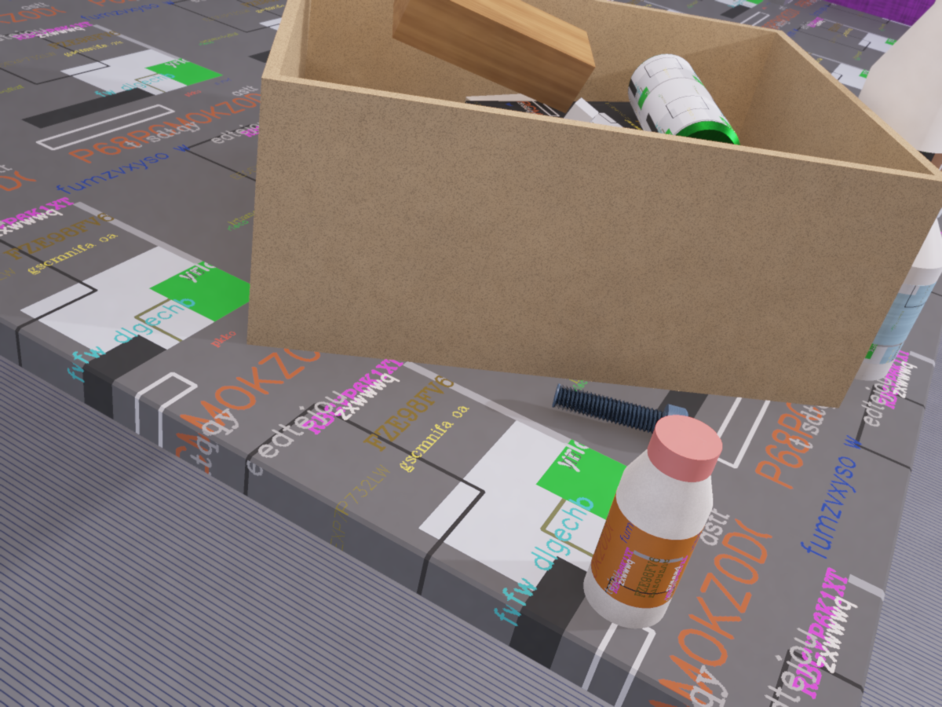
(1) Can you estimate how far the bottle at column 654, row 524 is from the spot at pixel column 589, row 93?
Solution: Around 49.3 centimeters
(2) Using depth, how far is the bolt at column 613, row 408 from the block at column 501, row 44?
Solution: Around 29.0 centimeters
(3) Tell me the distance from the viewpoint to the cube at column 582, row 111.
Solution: Around 68.3 centimeters
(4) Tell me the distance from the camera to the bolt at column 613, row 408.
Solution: Around 57.0 centimeters
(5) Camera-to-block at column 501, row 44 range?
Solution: Around 68.4 centimeters
